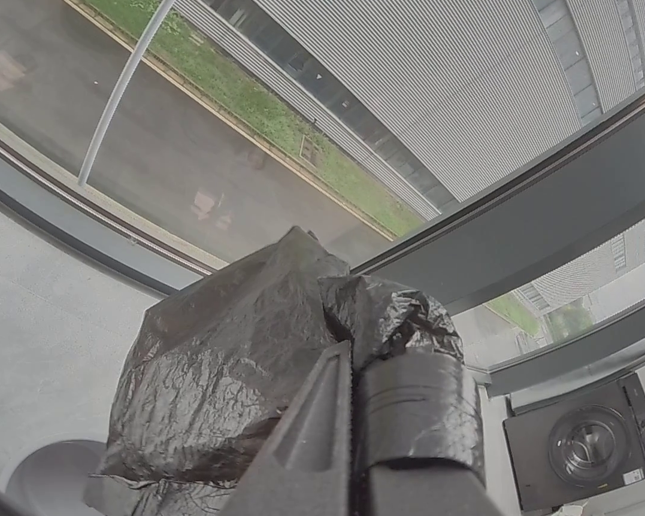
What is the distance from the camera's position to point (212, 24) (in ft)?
1.005

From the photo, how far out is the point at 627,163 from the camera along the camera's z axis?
1.116 ft

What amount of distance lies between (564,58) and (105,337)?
93.6cm

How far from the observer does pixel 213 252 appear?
0.707 meters

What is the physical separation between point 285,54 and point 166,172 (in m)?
0.309

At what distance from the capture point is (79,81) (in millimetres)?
360

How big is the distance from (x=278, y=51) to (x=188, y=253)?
0.521 metres

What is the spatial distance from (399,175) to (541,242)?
0.263 metres

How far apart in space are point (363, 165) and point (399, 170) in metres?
0.065

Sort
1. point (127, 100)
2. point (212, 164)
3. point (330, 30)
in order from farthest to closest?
point (212, 164)
point (127, 100)
point (330, 30)

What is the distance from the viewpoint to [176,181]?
0.529 metres

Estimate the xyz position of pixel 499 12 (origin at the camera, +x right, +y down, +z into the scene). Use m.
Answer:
(0.220, -0.297, 0.270)

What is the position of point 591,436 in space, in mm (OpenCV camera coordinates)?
(1462, 1114, 1314)

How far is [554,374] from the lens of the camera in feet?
4.896

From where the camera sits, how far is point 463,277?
20.65 inches

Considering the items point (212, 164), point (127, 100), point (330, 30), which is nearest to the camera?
point (330, 30)

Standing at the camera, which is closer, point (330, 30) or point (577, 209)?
point (330, 30)

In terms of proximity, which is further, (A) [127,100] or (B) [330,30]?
(A) [127,100]

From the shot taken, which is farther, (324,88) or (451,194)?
(451,194)

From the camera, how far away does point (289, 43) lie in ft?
1.076

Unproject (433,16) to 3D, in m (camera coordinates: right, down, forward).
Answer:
(0.132, -0.288, 0.287)

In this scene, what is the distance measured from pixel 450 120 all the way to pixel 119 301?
0.722 meters

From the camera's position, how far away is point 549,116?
387 millimetres
